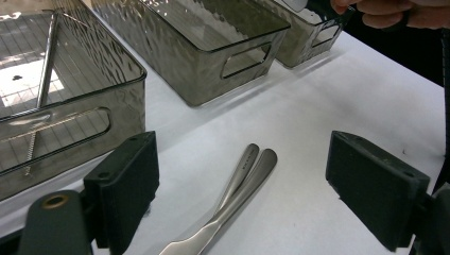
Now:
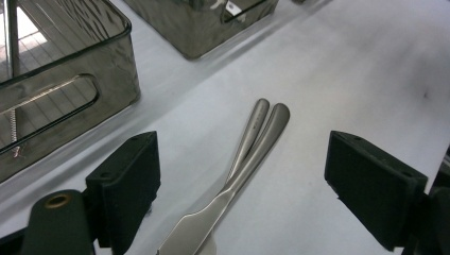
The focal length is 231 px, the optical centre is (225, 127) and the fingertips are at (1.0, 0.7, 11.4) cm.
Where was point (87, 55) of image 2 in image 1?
[108, 93]
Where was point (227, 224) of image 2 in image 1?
out of view
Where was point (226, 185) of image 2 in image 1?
[213, 217]
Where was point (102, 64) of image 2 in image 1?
[117, 102]
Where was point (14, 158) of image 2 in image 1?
[24, 176]
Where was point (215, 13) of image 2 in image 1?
[216, 70]
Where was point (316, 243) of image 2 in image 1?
out of view
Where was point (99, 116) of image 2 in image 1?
[106, 146]
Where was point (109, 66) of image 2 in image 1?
[122, 104]
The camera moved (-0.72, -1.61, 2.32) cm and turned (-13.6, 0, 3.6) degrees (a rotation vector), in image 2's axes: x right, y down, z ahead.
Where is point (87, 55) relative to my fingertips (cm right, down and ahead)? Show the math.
Match in image 1: (108, 93)
Lens distortion: small
Without the rotation = (108, 93) rotated by (13.6, 0, -3.6) degrees = (97, 42)
Shift in y = 42 - 55 = -13 px
Pixels from centre = 42 - 127 = -85 px
Depth = (focal length · move down - pixels from centre · move ahead) / shift = (231 · (-1.61) - (-85) · 2.32) / (-13) = (-371.91 - (-197.2)) / (-13) = -174.71 / (-13) = 13.4 cm
Right of the camera = (x - centre x) · depth / focal length = (87 - 225) · 13.4 / 231 = -8.0 cm
Down from the camera = (y - centre y) · depth / focal length = (55 - 127) · 13.4 / 231 = -4.2 cm
Offset = (right, down, depth) - fingertips = (-8.0, -4.2, 13.4) - (1.0, 0.7, 11.4) = (-9.0, -4.9, 2.0) cm
Between the fingers? no
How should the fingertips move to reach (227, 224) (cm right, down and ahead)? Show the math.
Match in image 1: out of view, so can't triangulate
Depth by eye ≈ 17.1 cm
Right of the camera = (x - centre x) · depth / focal length = (227 - 225) · 17.1 / 231 = 0.1 cm
Down from the camera = (y - centre y) · depth / focal length = (224 - 127) · 17.1 / 231 = 7.2 cm
Offset = (right, down, depth) - fingertips = (0.1, 7.2, 17.1) - (1.0, 0.7, 11.4) = (-0.9, 6.5, 5.7) cm
Between the fingers? no
